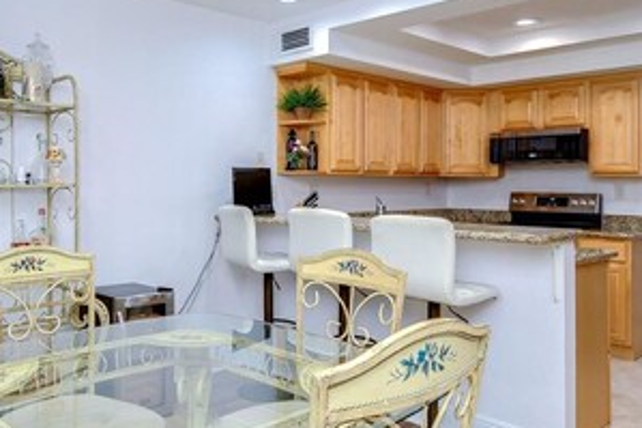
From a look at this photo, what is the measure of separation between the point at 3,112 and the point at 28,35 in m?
0.47

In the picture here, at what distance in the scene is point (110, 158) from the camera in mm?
3696

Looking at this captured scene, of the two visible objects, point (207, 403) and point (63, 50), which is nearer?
point (207, 403)

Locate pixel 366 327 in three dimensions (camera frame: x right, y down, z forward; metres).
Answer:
(0.26, 0.69, 3.96)

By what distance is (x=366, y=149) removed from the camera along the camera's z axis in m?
5.06

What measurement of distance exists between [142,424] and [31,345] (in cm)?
83

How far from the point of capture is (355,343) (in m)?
2.64

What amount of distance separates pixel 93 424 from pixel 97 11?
2669 mm

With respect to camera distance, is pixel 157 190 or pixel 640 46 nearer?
pixel 157 190

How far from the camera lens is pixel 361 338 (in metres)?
3.26

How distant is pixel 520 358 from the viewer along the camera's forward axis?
3222mm

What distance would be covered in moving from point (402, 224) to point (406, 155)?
2578 mm

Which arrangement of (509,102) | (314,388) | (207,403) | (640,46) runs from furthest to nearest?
(509,102) → (640,46) → (207,403) → (314,388)

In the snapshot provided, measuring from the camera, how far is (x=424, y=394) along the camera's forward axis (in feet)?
4.04

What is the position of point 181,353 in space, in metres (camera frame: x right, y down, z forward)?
(-0.54, 0.53, 2.39)

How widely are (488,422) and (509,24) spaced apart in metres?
3.05

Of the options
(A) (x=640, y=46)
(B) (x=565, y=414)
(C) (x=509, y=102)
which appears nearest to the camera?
(B) (x=565, y=414)

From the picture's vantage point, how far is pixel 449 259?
9.60 feet

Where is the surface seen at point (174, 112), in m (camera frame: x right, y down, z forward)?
(-0.99, -0.68, 4.07)

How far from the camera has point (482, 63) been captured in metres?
5.80

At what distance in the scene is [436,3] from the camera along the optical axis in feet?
11.9

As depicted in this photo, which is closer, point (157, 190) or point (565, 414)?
point (565, 414)

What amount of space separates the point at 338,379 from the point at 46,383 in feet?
4.41
